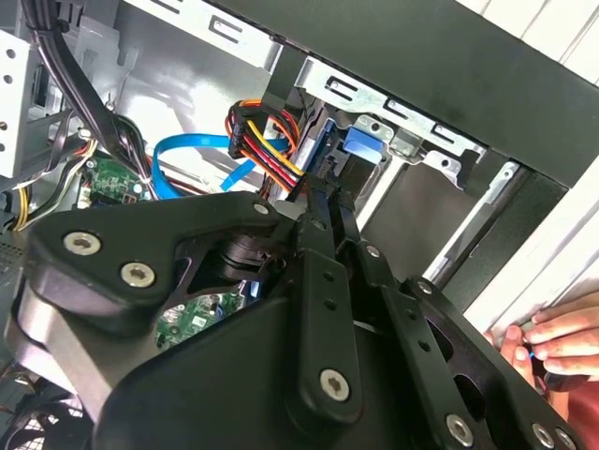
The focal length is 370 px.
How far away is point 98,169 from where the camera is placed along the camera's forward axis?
0.317 meters

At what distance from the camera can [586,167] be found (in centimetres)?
14.9

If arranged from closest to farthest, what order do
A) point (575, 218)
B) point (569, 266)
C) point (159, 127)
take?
point (159, 127) < point (575, 218) < point (569, 266)

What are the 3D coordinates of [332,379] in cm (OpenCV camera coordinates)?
(0.6, 2.8, 6.6)

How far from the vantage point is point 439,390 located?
0.245ft

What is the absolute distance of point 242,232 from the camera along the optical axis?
106 mm

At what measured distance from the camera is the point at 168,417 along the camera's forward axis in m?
0.055

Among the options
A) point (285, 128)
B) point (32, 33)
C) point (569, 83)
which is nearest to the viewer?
point (569, 83)

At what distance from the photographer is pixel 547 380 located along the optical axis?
0.387 metres

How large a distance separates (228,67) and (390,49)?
0.651 ft

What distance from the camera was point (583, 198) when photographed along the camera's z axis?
0.347m

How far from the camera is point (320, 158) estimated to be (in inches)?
6.85

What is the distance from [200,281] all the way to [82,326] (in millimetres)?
43

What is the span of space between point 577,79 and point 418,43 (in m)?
0.062

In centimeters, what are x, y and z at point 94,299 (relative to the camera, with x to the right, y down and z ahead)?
(-3.7, 1.4, 6.6)

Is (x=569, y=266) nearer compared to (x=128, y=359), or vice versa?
(x=128, y=359)

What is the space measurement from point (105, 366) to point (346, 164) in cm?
13.2

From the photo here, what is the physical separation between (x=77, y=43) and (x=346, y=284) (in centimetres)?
24.2

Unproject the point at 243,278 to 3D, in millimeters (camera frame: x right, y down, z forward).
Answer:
(-17, 18, 116)

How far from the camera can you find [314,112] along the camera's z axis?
0.712ft

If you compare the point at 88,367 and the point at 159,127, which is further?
the point at 159,127

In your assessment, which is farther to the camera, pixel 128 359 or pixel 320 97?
pixel 320 97

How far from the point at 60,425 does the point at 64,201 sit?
0.674 feet
